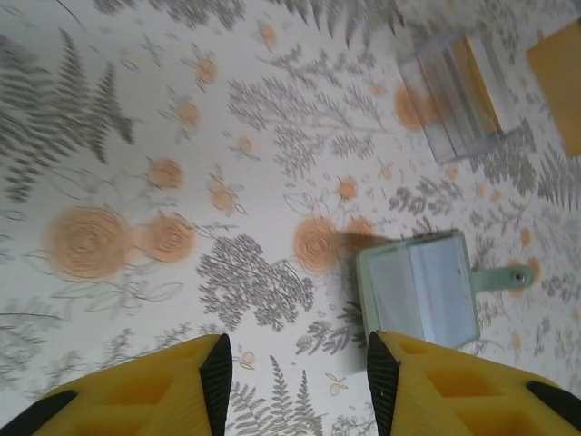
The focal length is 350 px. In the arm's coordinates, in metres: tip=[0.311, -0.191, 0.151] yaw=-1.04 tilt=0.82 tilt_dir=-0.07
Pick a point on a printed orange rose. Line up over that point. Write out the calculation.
Printed orange rose: pixel (89, 245)
Going straight down, the gripper lands at: (181, 316)
Offset right in the picture ~ -0.051 m
Offset up in the picture ~ 0.039 m
Picture right, in the arm's axes = (cos(yaw), sin(yaw)) = (cos(-1.04), sin(-1.04)) = (0.506, -0.862)
Picture up, in the arm's axes = (-sin(yaw), cos(yaw)) = (0.862, 0.506)
Move = offset right * picture right + offset up * picture up = -0.051 * (0.506, -0.862) + 0.039 * (0.862, 0.506) = (0.008, 0.064) m
Goal = tip + move = (0.311, -0.191) + (0.008, 0.064) = (0.319, -0.127) m
Length of the move = sqrt(0.008**2 + 0.064**2) = 0.064 m
Lined up to begin with (within 0.02 m)? 0.064 >= 0.02, so no
